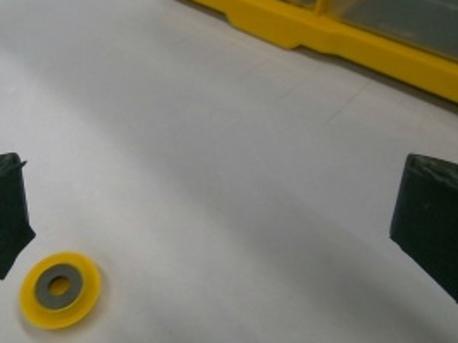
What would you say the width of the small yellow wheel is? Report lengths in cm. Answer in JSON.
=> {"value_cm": 2.9}
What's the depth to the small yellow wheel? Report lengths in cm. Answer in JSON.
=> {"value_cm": 14.1}
